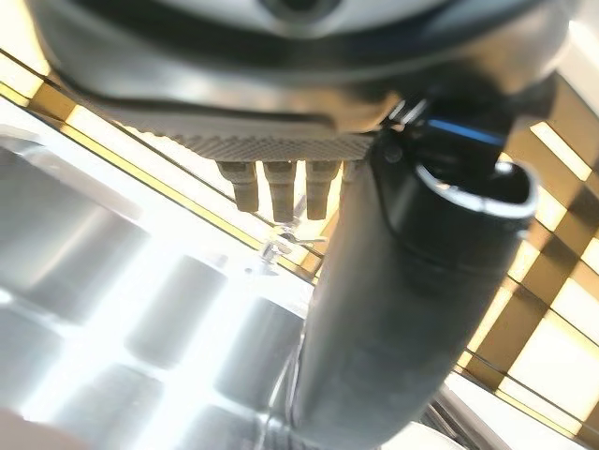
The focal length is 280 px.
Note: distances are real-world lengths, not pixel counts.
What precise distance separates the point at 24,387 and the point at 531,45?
51.5 cm

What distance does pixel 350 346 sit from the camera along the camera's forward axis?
0.067 metres

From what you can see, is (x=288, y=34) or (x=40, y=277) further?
(x=40, y=277)

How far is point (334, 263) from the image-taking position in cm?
6.8

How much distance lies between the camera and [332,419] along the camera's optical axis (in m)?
0.080

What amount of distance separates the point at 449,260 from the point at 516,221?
1.2cm

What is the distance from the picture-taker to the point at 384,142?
54 millimetres

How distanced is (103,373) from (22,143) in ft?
1.098

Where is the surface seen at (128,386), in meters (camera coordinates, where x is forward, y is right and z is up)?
(0.419, -0.268, -0.217)

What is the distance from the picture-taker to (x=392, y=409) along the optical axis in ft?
0.236

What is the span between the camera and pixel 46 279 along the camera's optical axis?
16.80 inches

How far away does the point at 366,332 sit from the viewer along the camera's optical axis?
6.3cm

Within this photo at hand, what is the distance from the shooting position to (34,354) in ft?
1.227

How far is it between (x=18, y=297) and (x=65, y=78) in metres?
0.556

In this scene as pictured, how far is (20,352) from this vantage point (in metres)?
0.364

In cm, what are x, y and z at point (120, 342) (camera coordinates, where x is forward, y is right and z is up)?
(45.6, -30.4, -16.6)

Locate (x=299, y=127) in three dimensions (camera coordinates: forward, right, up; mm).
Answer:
(57, -2, 22)

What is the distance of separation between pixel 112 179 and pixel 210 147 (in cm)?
43.8

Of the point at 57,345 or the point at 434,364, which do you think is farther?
the point at 57,345

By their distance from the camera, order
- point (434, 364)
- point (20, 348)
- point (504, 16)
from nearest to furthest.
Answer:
point (504, 16) → point (434, 364) → point (20, 348)

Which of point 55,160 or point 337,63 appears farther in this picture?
point 55,160

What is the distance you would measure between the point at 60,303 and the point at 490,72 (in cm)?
57.9

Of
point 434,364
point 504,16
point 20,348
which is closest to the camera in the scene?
point 504,16
